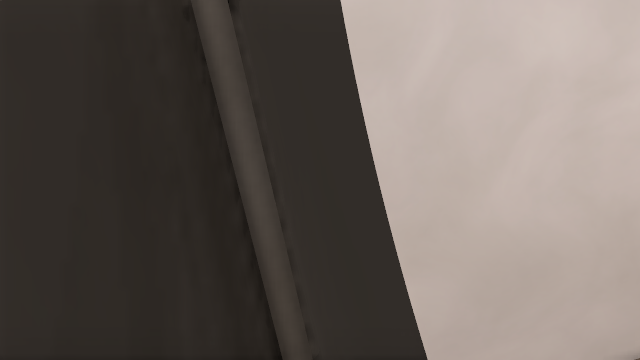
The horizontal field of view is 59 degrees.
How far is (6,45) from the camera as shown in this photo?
19.2 centimetres

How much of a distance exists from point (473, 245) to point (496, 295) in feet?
0.554

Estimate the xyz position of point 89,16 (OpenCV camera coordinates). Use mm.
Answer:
(-129, -92, 316)

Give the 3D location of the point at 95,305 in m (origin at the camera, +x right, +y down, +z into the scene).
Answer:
(-0.087, 0.049, 0.218)

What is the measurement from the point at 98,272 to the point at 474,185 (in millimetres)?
1270

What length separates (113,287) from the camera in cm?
24.5

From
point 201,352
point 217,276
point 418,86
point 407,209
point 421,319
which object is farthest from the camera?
point 421,319

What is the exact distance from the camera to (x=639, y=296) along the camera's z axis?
1.584m

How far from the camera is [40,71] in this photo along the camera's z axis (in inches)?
8.61

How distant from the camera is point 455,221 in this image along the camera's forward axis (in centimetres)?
142.8

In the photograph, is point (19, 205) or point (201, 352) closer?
point (19, 205)

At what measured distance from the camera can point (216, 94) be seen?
4.350 feet

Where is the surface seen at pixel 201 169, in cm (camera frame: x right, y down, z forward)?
(-14.4, -1.3, 68.6)

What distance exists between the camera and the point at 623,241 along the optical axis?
59.97 inches

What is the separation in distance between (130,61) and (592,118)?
1.295m

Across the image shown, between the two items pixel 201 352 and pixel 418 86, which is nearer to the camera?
pixel 201 352

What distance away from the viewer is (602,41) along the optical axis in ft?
4.436

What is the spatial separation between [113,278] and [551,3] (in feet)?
4.304

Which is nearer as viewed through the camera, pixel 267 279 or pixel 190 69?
pixel 190 69

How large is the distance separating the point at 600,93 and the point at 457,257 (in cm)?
53.8

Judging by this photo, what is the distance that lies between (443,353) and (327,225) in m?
1.599

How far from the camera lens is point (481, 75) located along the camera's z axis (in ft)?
4.362

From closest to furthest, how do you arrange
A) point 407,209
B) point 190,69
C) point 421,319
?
point 190,69 < point 407,209 < point 421,319
